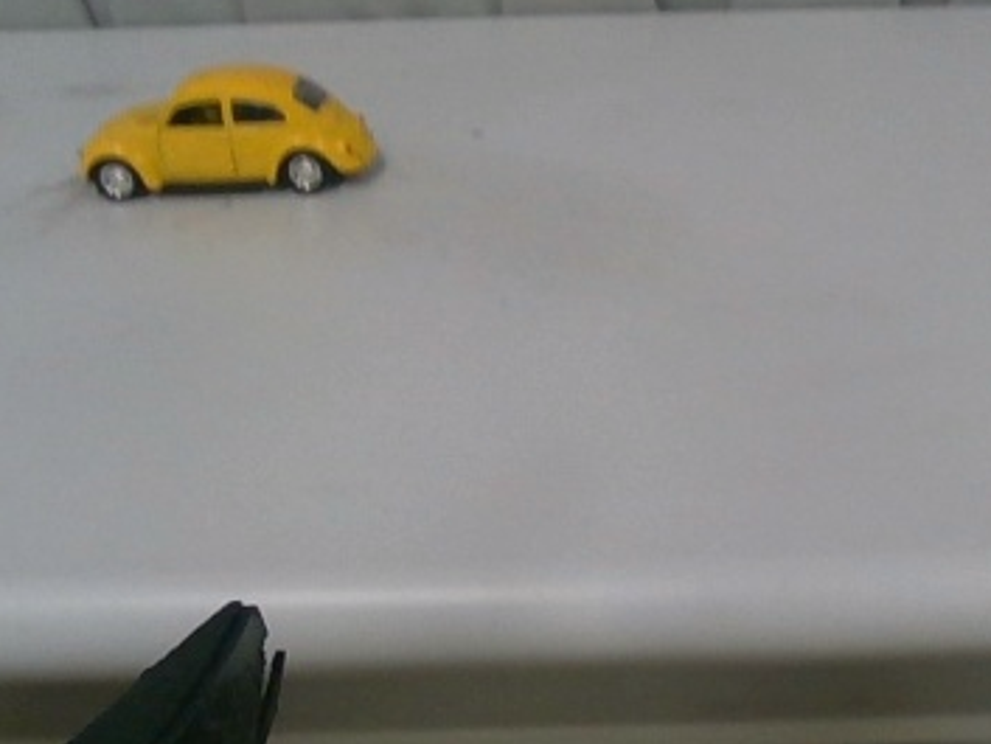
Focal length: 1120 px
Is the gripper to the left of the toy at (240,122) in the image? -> no
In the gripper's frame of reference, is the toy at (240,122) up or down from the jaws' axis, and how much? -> 0.076 m down
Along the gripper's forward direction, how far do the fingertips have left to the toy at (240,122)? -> 0.371 m
